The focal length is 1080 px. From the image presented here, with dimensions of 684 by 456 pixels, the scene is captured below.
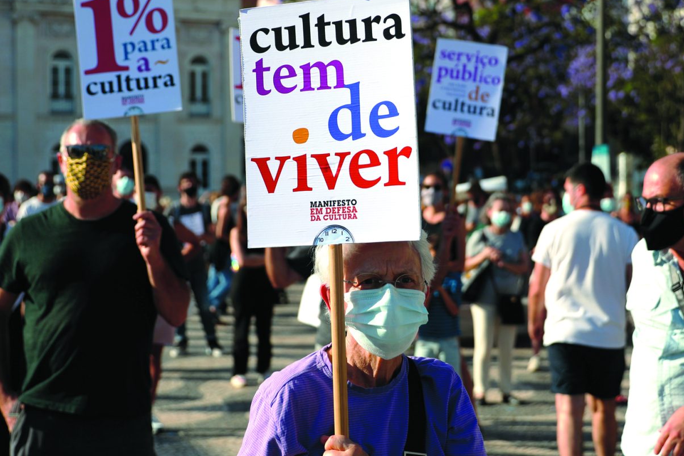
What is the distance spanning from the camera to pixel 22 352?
18.0 ft

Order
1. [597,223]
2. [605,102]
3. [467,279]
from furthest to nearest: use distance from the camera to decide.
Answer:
[605,102] → [467,279] → [597,223]

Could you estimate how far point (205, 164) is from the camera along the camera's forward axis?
51.4 m

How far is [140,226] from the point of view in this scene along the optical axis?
157 inches

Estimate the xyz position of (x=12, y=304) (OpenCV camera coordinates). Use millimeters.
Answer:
(-1231, 284, 4120)

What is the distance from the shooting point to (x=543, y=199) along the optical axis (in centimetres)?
1774

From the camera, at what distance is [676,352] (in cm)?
360

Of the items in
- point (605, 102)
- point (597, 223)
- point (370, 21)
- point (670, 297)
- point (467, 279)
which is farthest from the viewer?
point (605, 102)

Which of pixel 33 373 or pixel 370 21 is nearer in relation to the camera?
pixel 370 21

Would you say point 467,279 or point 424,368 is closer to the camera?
point 424,368

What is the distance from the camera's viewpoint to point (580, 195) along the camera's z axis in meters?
6.31

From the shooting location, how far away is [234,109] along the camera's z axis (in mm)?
7952

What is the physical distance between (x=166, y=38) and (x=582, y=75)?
2521 centimetres

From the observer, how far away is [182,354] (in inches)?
489

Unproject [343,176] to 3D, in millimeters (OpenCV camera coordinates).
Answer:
(5, -118, 2459)

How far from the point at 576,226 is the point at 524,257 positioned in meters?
3.19

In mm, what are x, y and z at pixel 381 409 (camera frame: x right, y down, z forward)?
(88, 403, 2400)

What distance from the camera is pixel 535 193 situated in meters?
18.8

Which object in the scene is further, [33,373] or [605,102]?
[605,102]

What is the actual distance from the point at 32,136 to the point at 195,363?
1547 inches

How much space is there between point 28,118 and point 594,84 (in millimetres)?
28326

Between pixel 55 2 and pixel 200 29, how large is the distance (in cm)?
653

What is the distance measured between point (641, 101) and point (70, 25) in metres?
26.6
